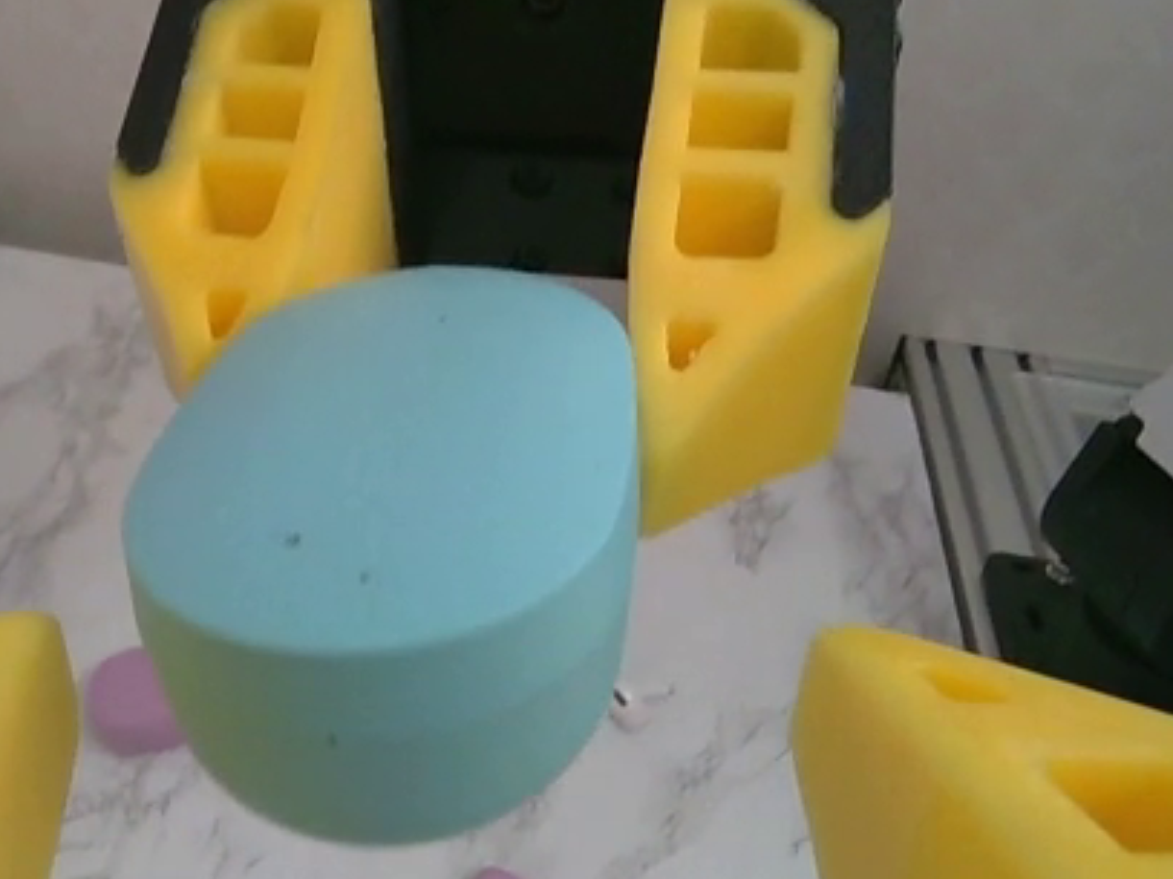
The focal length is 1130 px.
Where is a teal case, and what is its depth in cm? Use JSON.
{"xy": [381, 520], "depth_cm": 8.4}
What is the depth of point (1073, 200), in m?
0.694
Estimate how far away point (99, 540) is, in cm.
56.4
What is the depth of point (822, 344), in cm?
11.6
